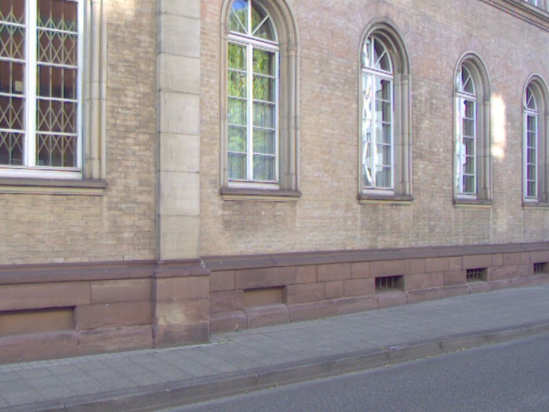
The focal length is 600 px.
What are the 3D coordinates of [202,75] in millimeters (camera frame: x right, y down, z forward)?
(-928, -1596, 7625)

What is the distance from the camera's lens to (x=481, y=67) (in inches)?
525

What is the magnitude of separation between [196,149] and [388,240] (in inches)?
178

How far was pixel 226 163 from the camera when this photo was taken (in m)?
8.49

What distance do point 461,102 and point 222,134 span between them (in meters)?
7.00

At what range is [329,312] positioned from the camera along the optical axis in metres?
9.22

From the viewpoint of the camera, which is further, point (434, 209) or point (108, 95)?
point (434, 209)

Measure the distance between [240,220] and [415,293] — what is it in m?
4.37

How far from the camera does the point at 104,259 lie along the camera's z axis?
252 inches

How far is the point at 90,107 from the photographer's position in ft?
20.9

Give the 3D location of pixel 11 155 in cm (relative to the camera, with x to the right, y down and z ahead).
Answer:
(-308, -57, 668)

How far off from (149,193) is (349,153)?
414 cm

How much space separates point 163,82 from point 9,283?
276 centimetres

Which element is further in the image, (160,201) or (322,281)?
(322,281)

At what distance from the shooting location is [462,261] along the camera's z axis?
12535 mm

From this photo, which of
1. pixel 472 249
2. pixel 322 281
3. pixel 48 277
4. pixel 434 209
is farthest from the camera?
pixel 472 249

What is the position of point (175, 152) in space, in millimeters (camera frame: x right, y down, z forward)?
(-1150, -599, 6943)

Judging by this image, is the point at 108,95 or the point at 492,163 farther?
the point at 492,163

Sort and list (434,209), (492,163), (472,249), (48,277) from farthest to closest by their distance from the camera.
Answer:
(492,163) → (472,249) → (434,209) → (48,277)

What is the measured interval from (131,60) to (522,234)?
1093cm

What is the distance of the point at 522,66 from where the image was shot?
14795mm

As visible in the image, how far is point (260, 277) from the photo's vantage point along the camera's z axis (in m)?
8.34

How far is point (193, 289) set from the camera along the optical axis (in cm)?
696
